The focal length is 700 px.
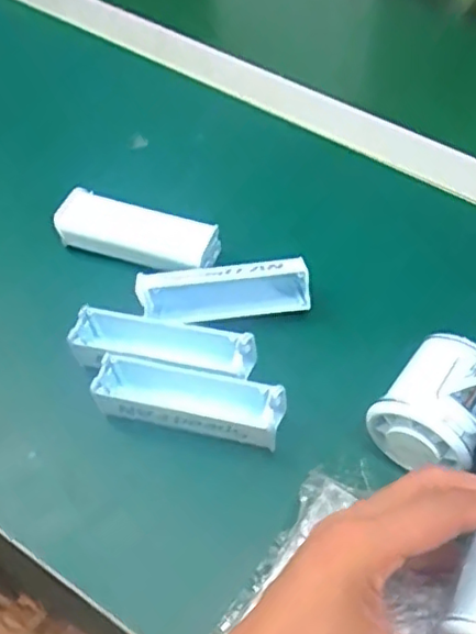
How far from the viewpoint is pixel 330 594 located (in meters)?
0.26

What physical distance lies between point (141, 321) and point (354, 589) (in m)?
0.21

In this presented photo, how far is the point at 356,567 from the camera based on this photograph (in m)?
0.27

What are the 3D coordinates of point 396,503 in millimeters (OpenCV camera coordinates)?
(67, 79, 285)

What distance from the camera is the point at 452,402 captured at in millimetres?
328

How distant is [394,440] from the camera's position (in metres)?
0.35

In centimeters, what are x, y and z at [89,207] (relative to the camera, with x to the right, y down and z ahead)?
(-9.6, -7.1, 46.8)

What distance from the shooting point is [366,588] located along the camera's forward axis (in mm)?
263

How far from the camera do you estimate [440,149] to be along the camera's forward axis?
2.156ft

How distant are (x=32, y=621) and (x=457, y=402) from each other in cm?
50.4

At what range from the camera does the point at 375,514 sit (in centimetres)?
28.1

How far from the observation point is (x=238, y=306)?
436 mm

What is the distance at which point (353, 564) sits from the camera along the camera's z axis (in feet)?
0.87

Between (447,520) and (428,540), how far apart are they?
1.2cm

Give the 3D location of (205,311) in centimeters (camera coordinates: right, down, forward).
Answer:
(-2.0, -0.3, 43.7)

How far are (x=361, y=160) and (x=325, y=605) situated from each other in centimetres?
50.7
